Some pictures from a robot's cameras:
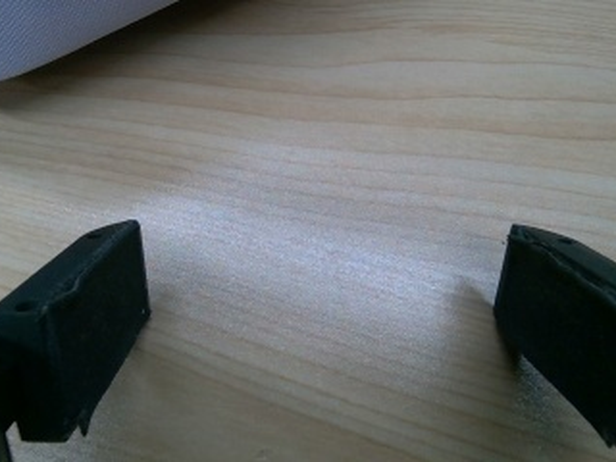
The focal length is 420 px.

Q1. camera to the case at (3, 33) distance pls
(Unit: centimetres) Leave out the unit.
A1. 9.9

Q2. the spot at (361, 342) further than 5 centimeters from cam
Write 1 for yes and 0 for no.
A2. 1

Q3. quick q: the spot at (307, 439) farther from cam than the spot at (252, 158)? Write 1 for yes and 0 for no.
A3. 0

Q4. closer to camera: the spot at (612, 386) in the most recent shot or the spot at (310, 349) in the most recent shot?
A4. spot at (612, 386) in the most recent shot

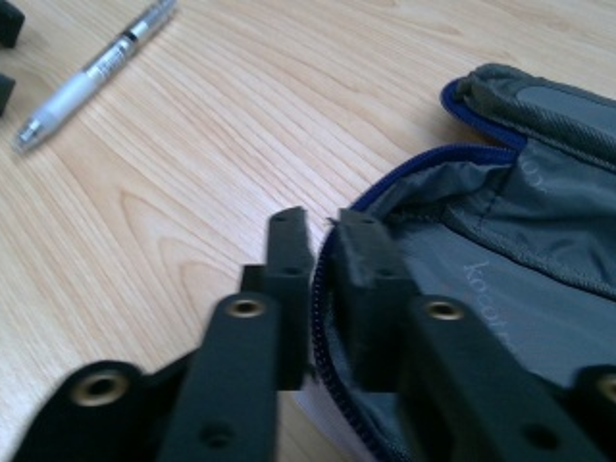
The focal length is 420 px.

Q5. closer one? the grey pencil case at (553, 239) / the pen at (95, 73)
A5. grey pencil case

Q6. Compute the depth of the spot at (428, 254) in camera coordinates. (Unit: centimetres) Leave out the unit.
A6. 16.0

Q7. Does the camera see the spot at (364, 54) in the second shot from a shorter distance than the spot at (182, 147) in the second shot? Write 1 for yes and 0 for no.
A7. 0

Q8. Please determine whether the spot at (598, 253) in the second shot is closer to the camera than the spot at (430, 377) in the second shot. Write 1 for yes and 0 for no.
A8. 0

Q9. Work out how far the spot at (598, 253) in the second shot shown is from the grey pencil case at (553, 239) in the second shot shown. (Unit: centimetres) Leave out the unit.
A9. 1.4

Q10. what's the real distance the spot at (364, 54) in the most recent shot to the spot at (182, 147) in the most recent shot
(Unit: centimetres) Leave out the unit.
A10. 12.4

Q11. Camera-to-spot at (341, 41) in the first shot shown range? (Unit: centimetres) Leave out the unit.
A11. 14.2

